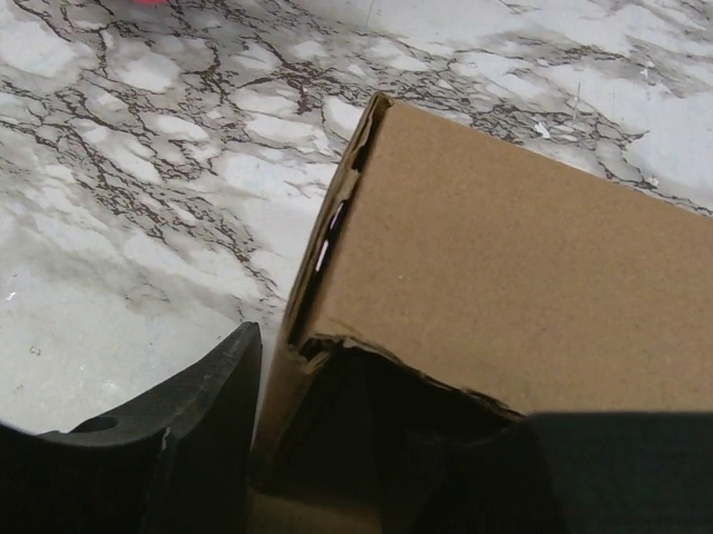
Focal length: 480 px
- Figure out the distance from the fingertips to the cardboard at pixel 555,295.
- 83 mm.
